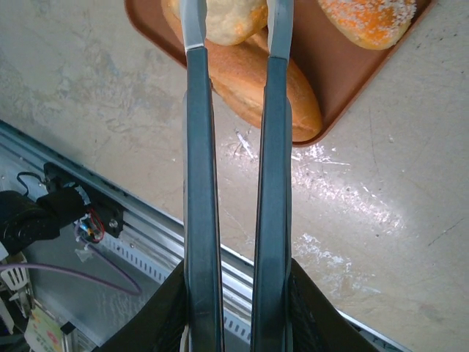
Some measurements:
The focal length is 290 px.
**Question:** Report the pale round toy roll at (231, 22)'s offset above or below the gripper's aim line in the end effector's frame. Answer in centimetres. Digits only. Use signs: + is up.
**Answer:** 7.5

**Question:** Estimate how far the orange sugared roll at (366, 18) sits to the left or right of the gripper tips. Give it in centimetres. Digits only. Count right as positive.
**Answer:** 8.5

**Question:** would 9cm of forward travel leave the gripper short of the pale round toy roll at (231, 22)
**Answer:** yes

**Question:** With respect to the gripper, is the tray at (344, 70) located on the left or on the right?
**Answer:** right

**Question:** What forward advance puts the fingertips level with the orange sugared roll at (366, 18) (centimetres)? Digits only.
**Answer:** 14.8

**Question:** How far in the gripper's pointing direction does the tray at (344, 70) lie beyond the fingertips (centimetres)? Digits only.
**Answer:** 19.0

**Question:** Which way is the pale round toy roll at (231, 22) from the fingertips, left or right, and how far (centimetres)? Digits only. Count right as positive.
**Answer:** -0.5

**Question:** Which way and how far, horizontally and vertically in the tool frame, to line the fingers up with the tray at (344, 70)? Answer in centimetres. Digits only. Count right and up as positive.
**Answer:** 9.0, 3.9

